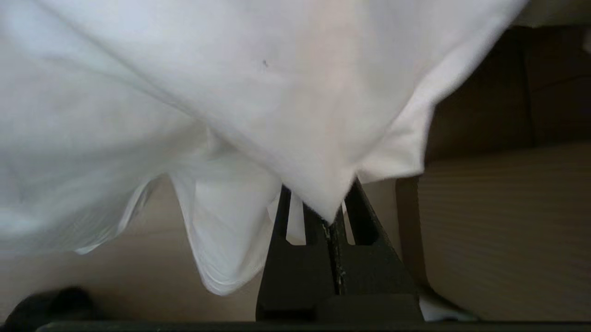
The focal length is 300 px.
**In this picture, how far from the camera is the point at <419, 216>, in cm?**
Maybe 54.6 cm.

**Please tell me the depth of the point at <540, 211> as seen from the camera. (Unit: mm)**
330 mm, roughly.

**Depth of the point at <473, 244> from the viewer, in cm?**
Roughly 42.2 cm.

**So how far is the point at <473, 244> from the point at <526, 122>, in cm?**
Estimated: 44.3 cm.

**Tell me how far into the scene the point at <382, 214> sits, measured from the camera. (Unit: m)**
0.643 m or so.

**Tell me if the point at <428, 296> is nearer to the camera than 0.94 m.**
yes

